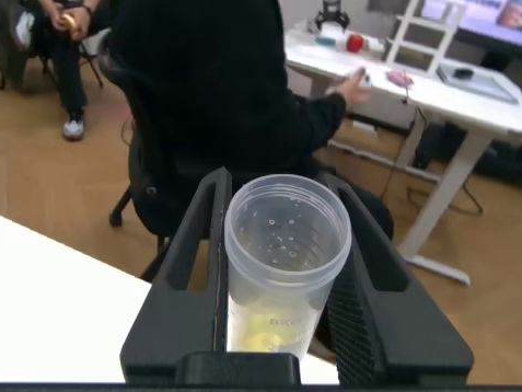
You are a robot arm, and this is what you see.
Say the depth of the spot at pixel column 441, row 65. 1.72 metres.
What depth would a depth sensor at the camera report for the spot at pixel column 223, row 138? 0.65 metres.
For this image, determine the depth of the spot at pixel column 338, row 136. 2.66 metres.
Checking: how far is the spot at pixel column 441, row 65 from the spot at pixel column 111, row 223? 1.66 metres.
